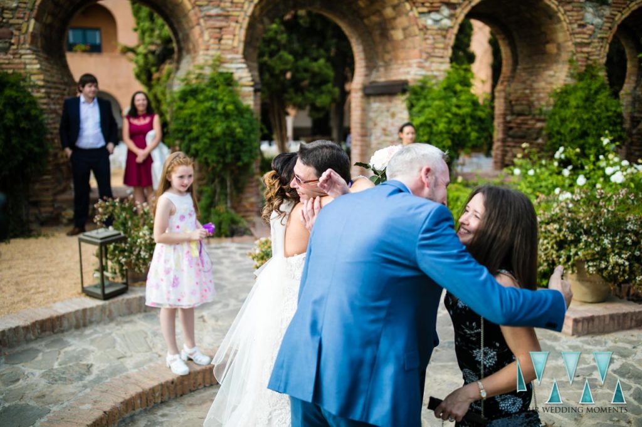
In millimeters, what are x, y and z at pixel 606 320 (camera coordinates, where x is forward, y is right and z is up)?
(5270, 2636, -993)

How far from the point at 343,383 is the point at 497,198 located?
96 centimetres

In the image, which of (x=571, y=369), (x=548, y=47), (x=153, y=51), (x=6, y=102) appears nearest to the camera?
(x=571, y=369)

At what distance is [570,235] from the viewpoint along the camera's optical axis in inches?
211

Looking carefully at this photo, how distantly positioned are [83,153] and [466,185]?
6.41 metres

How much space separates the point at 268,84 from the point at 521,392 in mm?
13412

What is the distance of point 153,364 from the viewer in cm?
450

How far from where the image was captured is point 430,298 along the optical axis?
87.3 inches

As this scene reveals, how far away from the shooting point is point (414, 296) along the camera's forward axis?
6.95 ft

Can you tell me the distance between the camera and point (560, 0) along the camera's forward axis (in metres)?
11.1

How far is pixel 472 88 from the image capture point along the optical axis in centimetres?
1035

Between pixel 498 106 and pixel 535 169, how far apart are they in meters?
6.53

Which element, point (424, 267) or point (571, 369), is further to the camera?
point (571, 369)

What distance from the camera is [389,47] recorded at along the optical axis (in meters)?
11.2

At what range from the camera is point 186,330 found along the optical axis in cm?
443

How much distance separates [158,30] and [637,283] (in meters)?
12.0

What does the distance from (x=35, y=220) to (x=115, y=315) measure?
4.34 metres

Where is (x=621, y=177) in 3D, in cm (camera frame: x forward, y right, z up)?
(584, 308, 37)

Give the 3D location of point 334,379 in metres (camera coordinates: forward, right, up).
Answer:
(2.09, 0.05, -0.61)

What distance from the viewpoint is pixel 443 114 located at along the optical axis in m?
9.77

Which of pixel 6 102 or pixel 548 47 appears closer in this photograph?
pixel 6 102

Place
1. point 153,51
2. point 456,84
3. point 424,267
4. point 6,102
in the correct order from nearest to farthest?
point 424,267
point 6,102
point 456,84
point 153,51

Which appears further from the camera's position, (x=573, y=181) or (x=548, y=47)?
(x=548, y=47)
